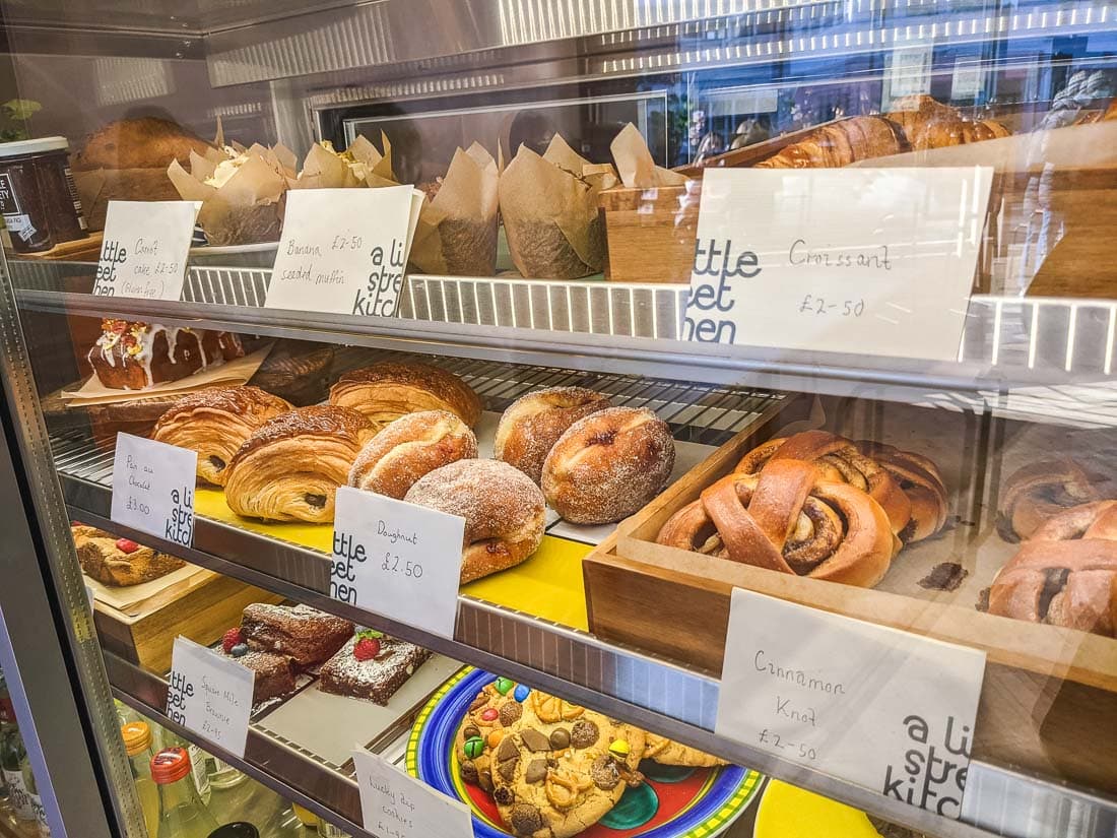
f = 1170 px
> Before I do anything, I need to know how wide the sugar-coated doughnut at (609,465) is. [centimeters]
Somewhere near 8.5 cm.
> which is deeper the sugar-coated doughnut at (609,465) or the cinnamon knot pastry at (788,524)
The sugar-coated doughnut, it's more distant.
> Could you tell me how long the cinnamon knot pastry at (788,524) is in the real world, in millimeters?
107 mm end to end.
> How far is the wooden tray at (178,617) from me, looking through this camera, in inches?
About 37.0 in.
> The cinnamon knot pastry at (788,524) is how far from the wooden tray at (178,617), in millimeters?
Best guess: 570 mm.
